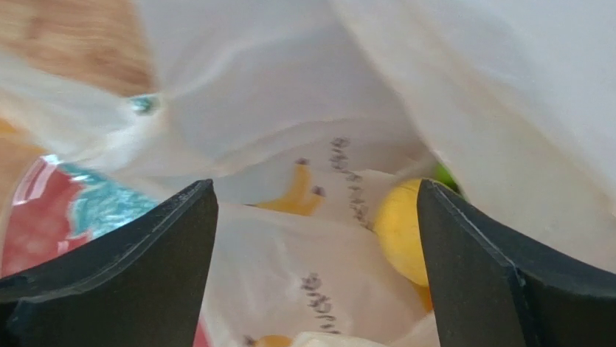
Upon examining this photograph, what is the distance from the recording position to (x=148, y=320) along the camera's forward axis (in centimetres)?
9.5

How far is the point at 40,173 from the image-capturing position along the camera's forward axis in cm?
38.0

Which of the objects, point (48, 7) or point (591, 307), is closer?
point (591, 307)

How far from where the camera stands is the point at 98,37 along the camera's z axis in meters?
0.438

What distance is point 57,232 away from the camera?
1.221ft

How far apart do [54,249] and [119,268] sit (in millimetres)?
330

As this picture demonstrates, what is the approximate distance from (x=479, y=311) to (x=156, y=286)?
64 mm

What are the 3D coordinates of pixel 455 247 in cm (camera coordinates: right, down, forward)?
(3.3, 1.6, 10.7)

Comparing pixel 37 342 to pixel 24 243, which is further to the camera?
pixel 24 243

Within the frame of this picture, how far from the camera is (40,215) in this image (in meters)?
0.373

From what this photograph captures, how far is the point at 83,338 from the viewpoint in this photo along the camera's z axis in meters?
0.070

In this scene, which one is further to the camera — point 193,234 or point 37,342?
point 193,234

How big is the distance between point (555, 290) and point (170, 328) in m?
0.079

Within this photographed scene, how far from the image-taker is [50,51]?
443mm

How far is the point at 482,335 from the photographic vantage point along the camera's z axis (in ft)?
0.299

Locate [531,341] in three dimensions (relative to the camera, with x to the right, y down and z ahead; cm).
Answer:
(3.2, 2.4, 7.0)

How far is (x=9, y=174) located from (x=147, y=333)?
1.282 ft

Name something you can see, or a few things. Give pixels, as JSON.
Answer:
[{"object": "yellow fruit", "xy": [403, 230]}, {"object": "bag", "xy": [538, 39]}]
